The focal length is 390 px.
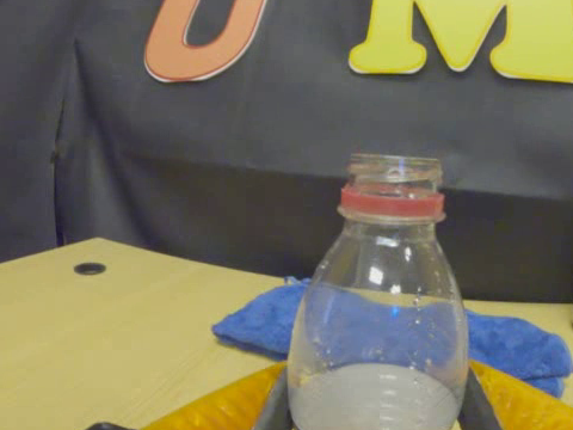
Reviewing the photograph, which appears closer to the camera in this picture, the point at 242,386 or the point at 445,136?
the point at 242,386

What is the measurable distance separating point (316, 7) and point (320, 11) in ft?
0.042

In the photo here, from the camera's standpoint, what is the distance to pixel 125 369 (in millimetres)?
312

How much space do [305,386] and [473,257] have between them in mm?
445

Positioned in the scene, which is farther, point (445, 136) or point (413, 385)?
point (445, 136)

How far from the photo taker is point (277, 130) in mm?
585

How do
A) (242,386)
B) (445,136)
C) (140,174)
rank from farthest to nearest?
(140,174) → (445,136) → (242,386)

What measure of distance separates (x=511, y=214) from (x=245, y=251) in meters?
0.425

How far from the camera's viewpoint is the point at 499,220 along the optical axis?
443 millimetres

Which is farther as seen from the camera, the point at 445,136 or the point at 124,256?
the point at 124,256

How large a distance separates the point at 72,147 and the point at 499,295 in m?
1.032

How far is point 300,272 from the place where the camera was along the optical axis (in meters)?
0.605

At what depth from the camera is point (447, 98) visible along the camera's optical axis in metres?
0.455

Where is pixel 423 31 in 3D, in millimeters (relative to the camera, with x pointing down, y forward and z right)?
(-297, 462, 180)

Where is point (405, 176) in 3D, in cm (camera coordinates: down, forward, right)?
(-1.3, 10.5, 3.4)

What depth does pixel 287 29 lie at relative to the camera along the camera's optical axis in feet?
1.896

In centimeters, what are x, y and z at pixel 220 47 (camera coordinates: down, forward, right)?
(-34.7, 65.1, -14.1)

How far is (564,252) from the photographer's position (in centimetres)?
41.5

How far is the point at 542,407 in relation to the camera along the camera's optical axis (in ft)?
0.275

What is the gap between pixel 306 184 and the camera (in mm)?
565

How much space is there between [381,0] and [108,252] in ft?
2.264

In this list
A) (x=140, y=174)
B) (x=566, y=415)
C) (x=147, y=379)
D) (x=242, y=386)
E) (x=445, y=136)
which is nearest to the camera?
(x=566, y=415)

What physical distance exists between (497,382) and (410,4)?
562 mm
